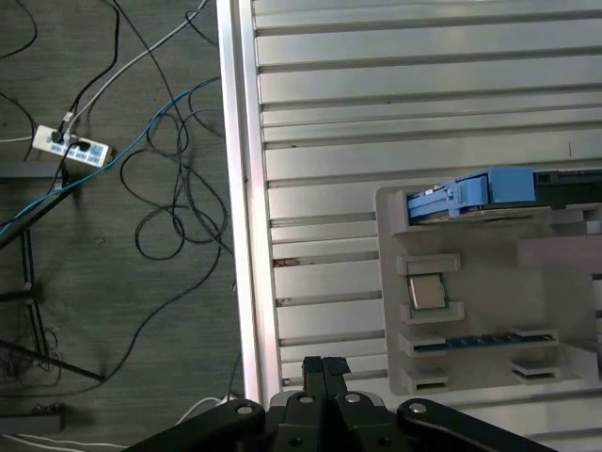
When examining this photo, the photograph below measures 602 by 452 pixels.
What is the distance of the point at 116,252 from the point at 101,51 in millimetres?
678

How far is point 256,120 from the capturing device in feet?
1.253

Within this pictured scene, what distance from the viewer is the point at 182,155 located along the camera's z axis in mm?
1225

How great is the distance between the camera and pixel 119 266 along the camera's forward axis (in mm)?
1201

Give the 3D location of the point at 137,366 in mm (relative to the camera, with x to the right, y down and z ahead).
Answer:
(-517, 438, 1191)

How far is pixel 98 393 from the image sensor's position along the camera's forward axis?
1184 mm

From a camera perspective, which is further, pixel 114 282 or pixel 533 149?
pixel 114 282

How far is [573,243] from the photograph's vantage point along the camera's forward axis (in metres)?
0.303

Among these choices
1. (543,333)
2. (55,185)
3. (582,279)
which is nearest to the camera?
(543,333)

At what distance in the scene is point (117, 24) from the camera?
1241 mm

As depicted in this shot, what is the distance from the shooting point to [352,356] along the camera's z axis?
0.377 metres

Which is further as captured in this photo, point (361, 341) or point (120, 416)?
point (120, 416)

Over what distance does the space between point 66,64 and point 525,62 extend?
1.372 metres

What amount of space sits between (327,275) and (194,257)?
911mm

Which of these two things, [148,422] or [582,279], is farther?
[148,422]

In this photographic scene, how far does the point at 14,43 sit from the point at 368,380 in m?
1.530

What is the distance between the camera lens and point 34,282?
1.185 metres

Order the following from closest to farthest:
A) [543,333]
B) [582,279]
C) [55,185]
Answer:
[543,333] < [582,279] < [55,185]

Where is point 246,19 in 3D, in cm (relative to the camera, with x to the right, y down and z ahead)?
(-5.4, -21.9, 38.5)

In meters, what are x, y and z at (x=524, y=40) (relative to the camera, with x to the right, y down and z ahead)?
(0.241, -0.203, 0.394)

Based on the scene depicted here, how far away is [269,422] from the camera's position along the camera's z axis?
109 millimetres

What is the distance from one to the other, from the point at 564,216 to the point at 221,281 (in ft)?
3.305

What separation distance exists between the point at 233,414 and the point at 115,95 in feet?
4.486
